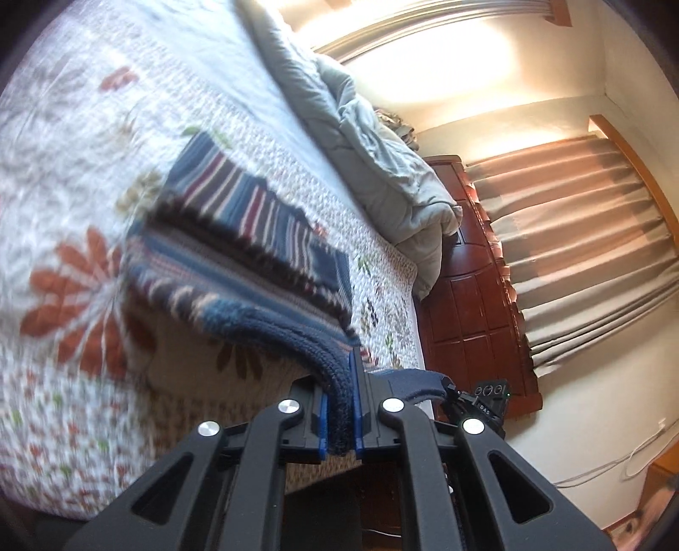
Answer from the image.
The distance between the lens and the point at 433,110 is 70.6 in.
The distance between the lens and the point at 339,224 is 30.2 in.
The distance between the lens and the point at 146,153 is 10.0 in.
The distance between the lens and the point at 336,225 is 29.7 in.
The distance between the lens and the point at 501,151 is 60.6 in.
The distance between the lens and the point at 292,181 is 24.5 in.
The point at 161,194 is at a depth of 10.0 in.
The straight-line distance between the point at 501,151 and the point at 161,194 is 86.2 in.
